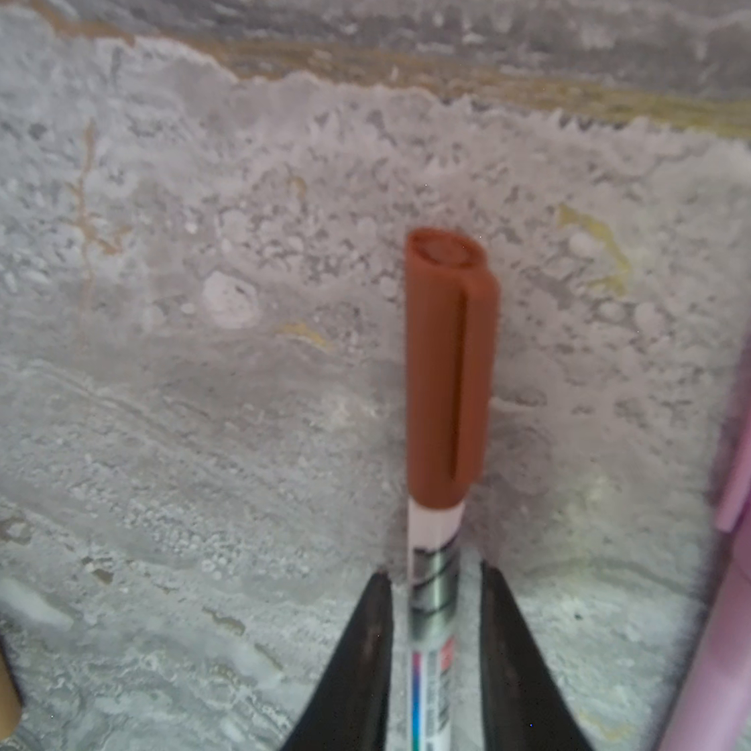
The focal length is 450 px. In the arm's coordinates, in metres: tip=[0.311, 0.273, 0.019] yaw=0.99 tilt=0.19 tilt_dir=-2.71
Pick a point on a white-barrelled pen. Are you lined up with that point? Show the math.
White-barrelled pen: pixel (433, 636)
Spot straight below the gripper: (428, 596)
Error right in the picture ≈ 0.001 m
Error up in the picture ≈ -0.005 m
Picture right, in the arm's axes = (cos(yaw), sin(yaw)) = (cos(0.99), sin(0.99)) = (0.549, 0.836)
Picture up, in the arm's axes = (-sin(yaw), cos(yaw)) = (-0.836, 0.549)
Move = error right * picture right + error up * picture up = 0.001 * (0.549, 0.836) + (-0.005) * (-0.836, 0.549) = (0.005, -0.002) m
Goal = tip + move = (0.311, 0.273) + (0.005, -0.002) = (0.316, 0.271) m
Length of the move = sqrt(0.005^2 + (-0.002)^2) = 0.005 m
Lined up (within 0.02 m)? 0.005 < 0.02, so yes
